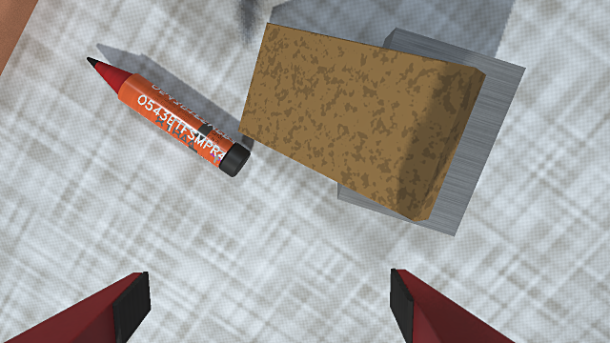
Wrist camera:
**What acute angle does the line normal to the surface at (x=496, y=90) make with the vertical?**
Approx. 0°.

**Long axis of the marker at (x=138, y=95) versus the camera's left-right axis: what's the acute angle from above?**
Approx. 35°.

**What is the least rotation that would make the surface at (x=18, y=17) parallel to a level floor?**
Approx. 90°.

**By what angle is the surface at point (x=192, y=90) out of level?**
Approx. 0°.

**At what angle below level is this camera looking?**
Approx. 77°.

